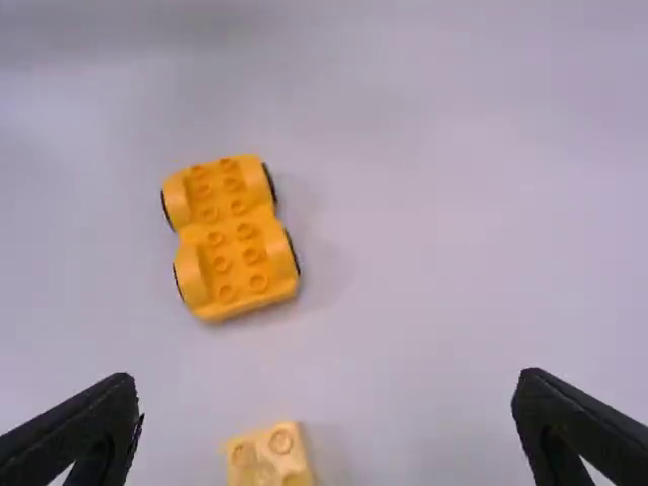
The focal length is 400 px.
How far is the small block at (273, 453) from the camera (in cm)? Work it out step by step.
Real size ≈ 3.2 cm
Opposite edges: (227, 453), (307, 453)
Size in the image = 307 - 227 = 80 px
Depth = focal length · real size / size in the image = 400 · 3.2 / 80 = 16.0 cm
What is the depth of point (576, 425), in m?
0.072
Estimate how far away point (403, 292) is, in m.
0.215
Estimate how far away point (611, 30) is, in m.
0.328
